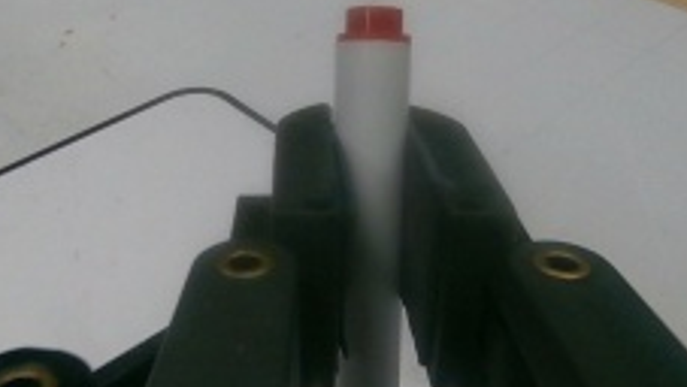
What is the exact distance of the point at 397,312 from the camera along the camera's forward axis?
0.10 metres

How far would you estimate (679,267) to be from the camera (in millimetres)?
204

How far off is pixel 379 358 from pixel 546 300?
36 millimetres

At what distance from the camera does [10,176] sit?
0.751 feet

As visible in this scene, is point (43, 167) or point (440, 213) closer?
point (440, 213)

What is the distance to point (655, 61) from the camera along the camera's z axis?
29.3cm

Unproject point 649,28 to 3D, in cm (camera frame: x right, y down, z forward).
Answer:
(14.5, -7.9, 31.4)

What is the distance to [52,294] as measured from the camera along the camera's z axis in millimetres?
191

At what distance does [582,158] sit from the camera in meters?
0.24

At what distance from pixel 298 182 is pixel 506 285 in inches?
1.08

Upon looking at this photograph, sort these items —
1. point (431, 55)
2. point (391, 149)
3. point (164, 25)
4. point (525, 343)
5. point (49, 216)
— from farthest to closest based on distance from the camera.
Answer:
point (164, 25)
point (431, 55)
point (49, 216)
point (391, 149)
point (525, 343)

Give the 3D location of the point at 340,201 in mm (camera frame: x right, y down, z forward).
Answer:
(0, 1, 80)

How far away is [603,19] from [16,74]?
0.28m

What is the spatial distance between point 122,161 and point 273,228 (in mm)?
176

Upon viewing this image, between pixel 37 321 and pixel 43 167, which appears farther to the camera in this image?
pixel 43 167

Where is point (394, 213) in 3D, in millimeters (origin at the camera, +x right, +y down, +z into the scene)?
(7, 3, 94)

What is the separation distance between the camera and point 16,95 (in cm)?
27.4

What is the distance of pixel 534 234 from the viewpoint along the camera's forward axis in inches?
8.36

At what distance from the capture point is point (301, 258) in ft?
0.26

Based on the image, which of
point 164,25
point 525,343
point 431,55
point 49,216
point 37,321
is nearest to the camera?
point 525,343

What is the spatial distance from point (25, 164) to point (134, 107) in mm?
50

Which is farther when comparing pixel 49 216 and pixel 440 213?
pixel 49 216

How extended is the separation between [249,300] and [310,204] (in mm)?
16
